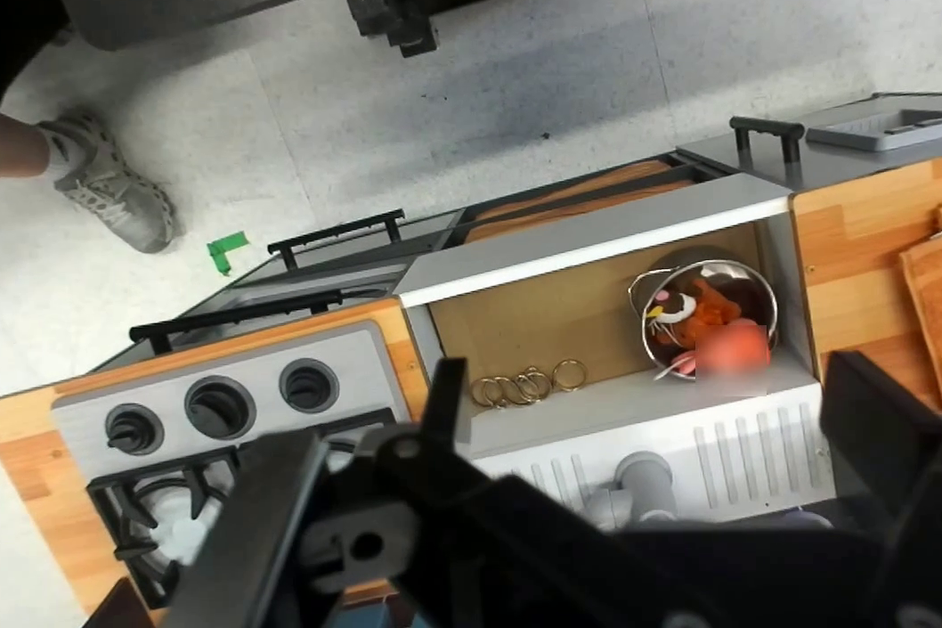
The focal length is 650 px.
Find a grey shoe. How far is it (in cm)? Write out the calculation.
Pixel: (104, 188)
Edge pixels: (81, 205), (126, 164)
Apparent size = √((126 − 81)² + (205 − 164)²) = 61 px
Physical size ≈ 10.4 cm
Depth = focal length × physical size ÷ apparent size = 650 × 10.4 ÷ 61 = 110.8 cm
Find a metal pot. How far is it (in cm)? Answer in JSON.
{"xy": [734, 279], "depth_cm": 60.1}
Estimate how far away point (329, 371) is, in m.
0.54
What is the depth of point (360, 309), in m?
0.54
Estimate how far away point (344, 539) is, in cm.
9.9
